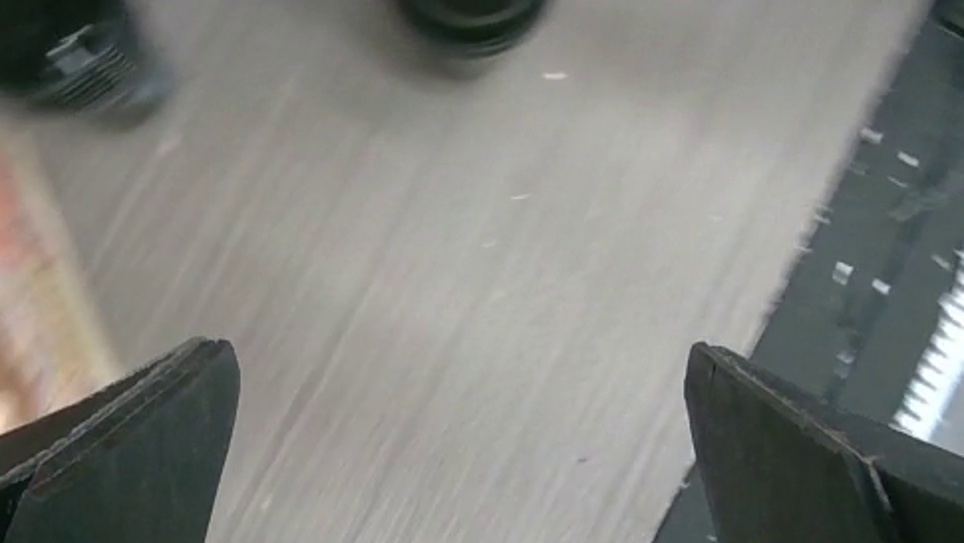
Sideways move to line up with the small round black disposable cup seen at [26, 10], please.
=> The side offset from the fingertips to the small round black disposable cup seen at [26, 10] works out to 0.233 metres left.
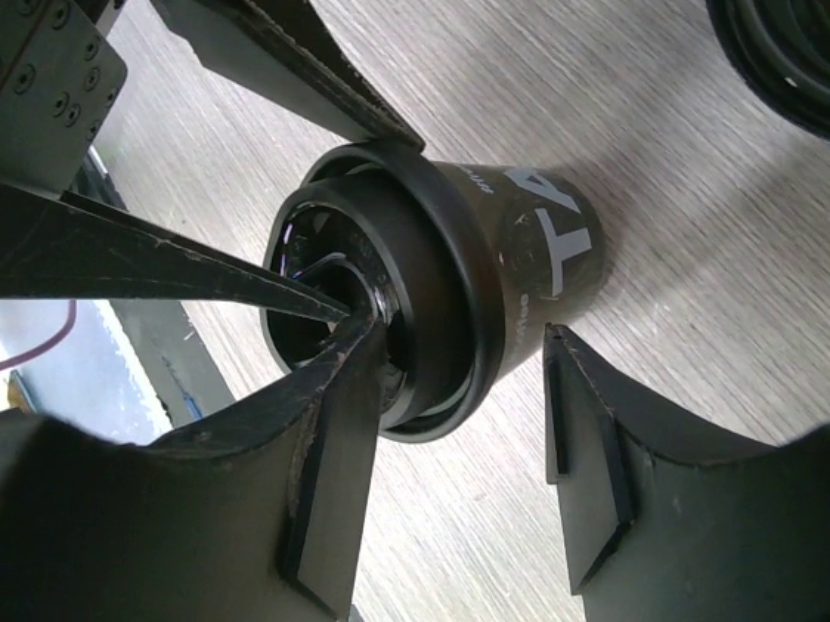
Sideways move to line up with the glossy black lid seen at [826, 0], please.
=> The side offset from the fingertips to the glossy black lid seen at [826, 0] works out to 0.076 metres right.
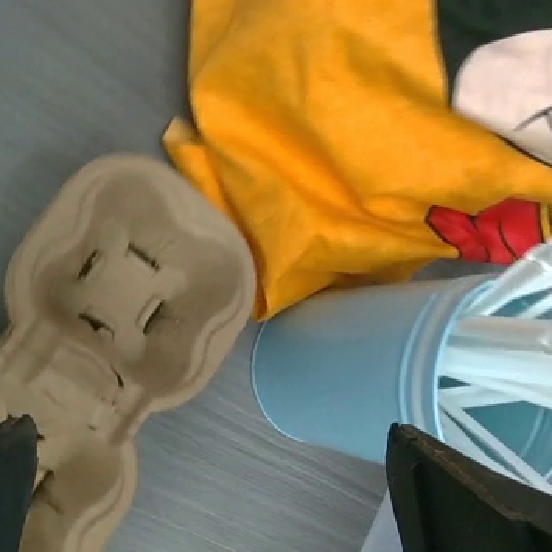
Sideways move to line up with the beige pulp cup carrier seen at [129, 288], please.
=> The side offset from the fingertips to the beige pulp cup carrier seen at [129, 288] works out to 0.046 metres left.
